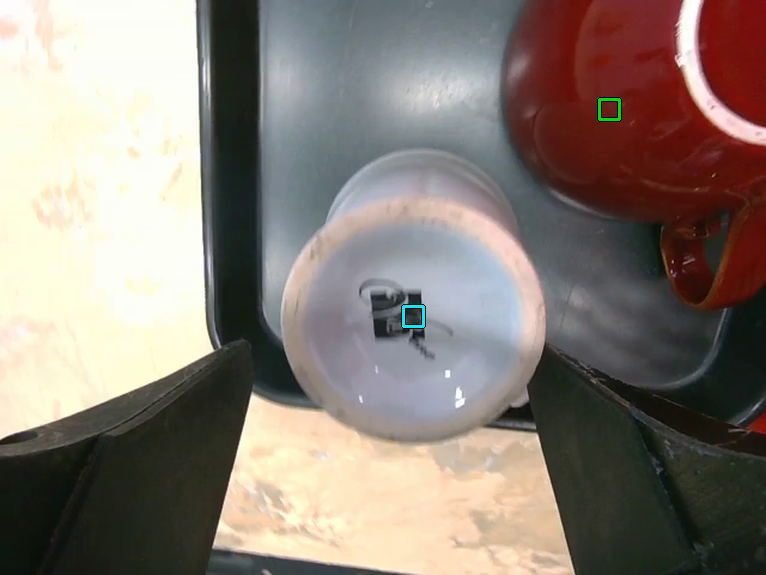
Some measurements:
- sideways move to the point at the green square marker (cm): right: 6.3
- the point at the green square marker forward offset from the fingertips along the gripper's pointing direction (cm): 4.4
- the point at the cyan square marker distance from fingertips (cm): 3.2
